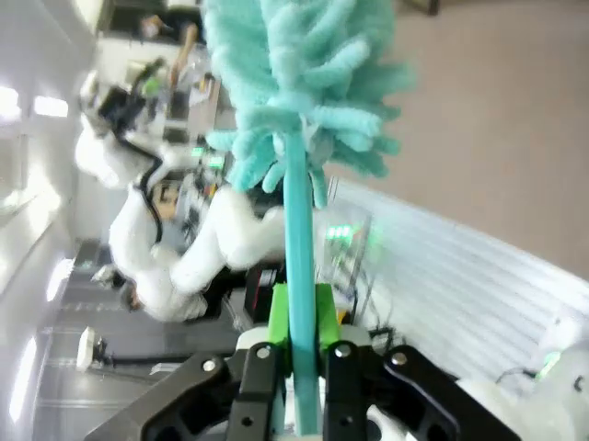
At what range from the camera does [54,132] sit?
371.9cm

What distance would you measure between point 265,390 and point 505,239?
1.545ft

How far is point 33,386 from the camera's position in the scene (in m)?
2.266

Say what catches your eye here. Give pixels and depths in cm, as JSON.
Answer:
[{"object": "fluffy turquoise microfibre duster", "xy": [305, 88], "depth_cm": 10.5}]

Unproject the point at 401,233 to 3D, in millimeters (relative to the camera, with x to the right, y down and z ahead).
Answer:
(273, 16, 819)

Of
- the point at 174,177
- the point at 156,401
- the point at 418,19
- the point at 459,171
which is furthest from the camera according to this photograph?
the point at 174,177

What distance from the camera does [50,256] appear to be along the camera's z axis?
12.711ft

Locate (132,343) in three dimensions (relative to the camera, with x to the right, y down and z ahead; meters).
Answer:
(-1.919, 1.373, 3.465)

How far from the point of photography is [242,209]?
2.850 ft

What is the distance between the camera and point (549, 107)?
350 mm

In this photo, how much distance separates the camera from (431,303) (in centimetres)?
72.0

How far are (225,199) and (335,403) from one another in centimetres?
85.0

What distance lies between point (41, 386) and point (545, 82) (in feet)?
12.875

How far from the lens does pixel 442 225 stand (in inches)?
27.62

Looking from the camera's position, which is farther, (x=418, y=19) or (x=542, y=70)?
(x=418, y=19)

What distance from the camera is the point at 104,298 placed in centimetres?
421.1

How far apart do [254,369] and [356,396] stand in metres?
0.032

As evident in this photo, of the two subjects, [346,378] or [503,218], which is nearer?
[346,378]
